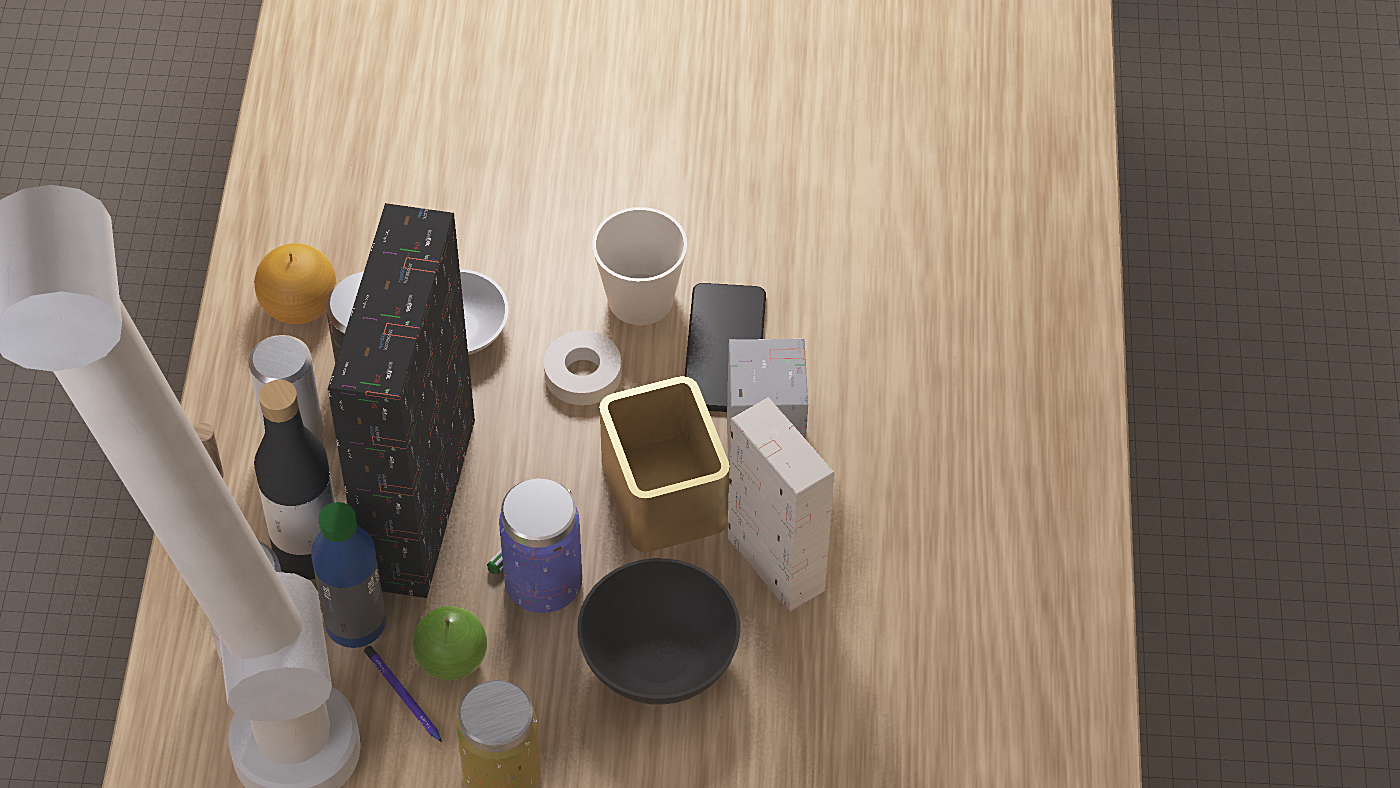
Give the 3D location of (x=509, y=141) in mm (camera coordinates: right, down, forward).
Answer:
(-183, -243, 2705)

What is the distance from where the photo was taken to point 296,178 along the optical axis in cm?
267.6

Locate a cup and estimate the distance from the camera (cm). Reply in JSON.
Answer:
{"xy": [640, 263], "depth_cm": 259.7}

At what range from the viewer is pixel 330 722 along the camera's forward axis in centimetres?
229.4

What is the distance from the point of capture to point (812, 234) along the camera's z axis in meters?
2.64

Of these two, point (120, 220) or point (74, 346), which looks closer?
point (74, 346)

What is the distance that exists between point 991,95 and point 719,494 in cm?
57.8

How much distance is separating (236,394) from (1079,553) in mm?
764

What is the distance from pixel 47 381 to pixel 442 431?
3.656ft

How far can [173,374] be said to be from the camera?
131.31 inches

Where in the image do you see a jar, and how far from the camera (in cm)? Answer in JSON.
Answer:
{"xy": [498, 737], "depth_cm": 220.9}

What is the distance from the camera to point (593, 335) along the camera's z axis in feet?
8.35

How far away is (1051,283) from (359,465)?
71.5 cm

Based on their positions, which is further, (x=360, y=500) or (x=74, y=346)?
(x=360, y=500)

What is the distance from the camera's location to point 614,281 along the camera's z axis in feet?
8.26

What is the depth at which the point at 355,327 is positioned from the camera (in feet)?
7.24

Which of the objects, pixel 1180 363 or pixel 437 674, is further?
pixel 1180 363

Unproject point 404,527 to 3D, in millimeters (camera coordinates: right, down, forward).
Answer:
(-243, 110, 2317)

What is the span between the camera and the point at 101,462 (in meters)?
3.26
